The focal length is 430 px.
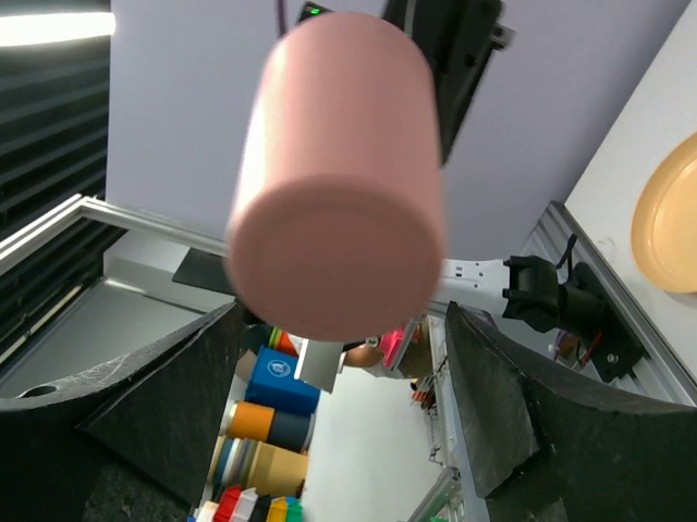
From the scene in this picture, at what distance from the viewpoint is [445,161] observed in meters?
0.271

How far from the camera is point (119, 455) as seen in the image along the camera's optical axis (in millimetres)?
74

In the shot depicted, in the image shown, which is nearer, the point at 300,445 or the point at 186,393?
the point at 186,393

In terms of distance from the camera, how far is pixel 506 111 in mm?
756

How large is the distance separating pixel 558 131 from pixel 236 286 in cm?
79.1

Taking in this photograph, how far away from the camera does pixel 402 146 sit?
125mm

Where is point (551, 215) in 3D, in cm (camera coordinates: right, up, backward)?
(37.1, 8.2, -81.4)

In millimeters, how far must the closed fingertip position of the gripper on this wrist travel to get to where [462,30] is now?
177

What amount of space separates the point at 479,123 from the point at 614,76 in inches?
8.92

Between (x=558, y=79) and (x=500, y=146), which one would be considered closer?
(x=558, y=79)

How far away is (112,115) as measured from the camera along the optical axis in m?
0.829

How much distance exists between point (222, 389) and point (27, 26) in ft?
9.140

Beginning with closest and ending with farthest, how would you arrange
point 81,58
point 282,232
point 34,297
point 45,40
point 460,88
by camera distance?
point 282,232 < point 460,88 < point 45,40 < point 81,58 < point 34,297

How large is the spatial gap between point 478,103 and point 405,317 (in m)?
0.720

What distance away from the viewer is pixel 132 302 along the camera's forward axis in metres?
3.477

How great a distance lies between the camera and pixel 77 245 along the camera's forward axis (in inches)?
122.23

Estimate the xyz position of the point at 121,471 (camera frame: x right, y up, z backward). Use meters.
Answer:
(-0.042, -0.038, -0.075)

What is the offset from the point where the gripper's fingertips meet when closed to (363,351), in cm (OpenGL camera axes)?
(2.8, -33.3, -147.3)

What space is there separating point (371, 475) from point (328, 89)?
8.848ft

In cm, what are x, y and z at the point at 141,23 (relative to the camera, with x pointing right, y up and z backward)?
(-37.7, 41.2, -73.9)

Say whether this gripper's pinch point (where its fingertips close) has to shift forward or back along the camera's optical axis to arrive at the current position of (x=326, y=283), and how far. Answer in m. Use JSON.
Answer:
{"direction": "back", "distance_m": 0.028}

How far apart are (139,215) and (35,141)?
6.939 ft

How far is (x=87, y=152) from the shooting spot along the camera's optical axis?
2899 mm

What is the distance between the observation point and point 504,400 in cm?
8.7

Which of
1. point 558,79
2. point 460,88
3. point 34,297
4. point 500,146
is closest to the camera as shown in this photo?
point 460,88

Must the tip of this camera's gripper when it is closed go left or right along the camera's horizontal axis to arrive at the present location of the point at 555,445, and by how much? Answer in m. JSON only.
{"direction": "right", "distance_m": 0.036}

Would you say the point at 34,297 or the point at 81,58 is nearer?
the point at 81,58
